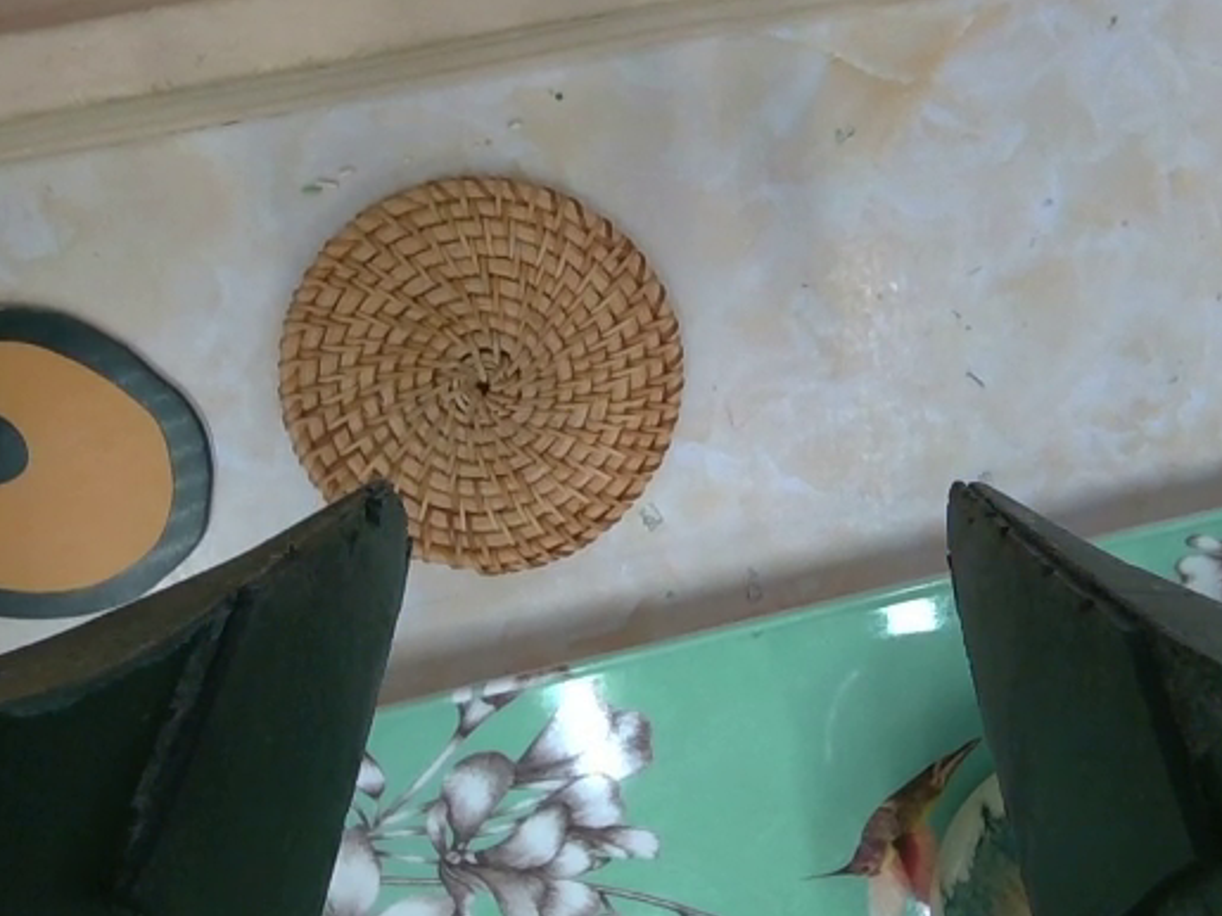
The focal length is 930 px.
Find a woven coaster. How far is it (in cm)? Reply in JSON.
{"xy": [485, 369], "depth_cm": 25.1}
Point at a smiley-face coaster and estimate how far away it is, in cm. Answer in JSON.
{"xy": [34, 454], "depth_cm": 23.8}
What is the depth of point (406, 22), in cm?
18.9
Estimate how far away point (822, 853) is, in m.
0.29
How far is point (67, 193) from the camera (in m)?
0.23
